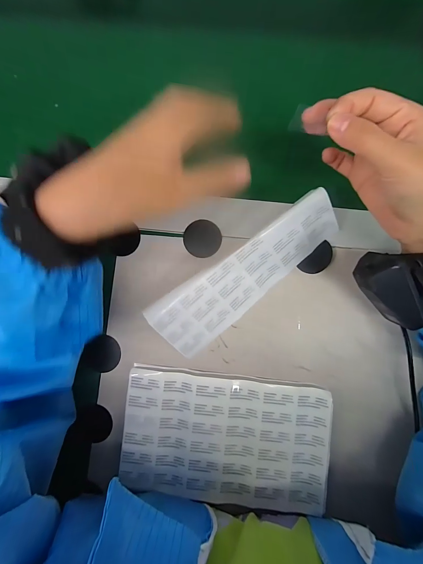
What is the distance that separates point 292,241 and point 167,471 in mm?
251

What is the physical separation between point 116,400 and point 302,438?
0.186 metres

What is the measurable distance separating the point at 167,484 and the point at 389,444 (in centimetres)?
22.4

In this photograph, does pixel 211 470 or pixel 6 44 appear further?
pixel 6 44

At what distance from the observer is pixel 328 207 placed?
0.240 metres

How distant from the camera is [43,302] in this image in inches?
6.42

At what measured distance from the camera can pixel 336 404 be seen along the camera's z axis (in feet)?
0.870

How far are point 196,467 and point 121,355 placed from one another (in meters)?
0.130

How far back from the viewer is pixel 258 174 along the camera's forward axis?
0.271 meters

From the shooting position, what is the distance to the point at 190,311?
250 millimetres

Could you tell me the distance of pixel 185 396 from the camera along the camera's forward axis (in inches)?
10.29

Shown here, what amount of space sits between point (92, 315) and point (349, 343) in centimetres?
23.6

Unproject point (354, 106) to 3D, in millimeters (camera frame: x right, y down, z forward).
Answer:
(94, -116, 177)

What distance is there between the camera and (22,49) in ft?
1.509

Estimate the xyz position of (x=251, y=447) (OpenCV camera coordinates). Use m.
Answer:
(0.038, 0.159, 0.257)

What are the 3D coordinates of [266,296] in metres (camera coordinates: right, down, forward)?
(0.054, 0.014, 0.268)

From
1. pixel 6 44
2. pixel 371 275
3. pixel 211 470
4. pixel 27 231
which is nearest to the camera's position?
pixel 27 231

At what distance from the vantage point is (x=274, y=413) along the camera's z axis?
0.841ft

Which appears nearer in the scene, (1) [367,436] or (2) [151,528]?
(2) [151,528]

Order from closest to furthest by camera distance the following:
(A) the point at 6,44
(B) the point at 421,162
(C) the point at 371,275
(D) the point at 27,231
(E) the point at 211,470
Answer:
(D) the point at 27,231 → (B) the point at 421,162 → (C) the point at 371,275 → (E) the point at 211,470 → (A) the point at 6,44

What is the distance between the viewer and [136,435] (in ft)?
0.861

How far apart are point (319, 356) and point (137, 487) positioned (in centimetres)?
21.6

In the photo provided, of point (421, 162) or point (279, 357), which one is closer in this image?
point (421, 162)
